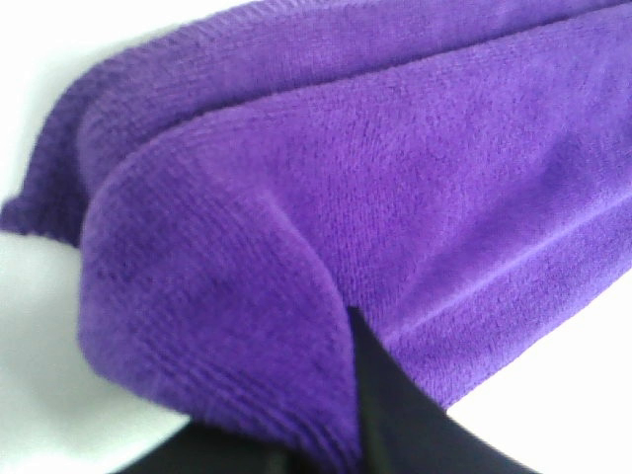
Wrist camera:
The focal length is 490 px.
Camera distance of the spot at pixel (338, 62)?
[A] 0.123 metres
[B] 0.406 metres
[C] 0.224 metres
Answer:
[A] 0.123 metres
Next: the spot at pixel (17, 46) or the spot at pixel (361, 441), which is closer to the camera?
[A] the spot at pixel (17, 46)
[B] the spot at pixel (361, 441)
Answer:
[B] the spot at pixel (361, 441)
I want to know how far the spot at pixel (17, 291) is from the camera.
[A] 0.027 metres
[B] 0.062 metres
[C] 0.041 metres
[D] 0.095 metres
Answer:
[D] 0.095 metres
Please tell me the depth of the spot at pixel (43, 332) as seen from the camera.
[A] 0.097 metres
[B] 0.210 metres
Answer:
[A] 0.097 metres
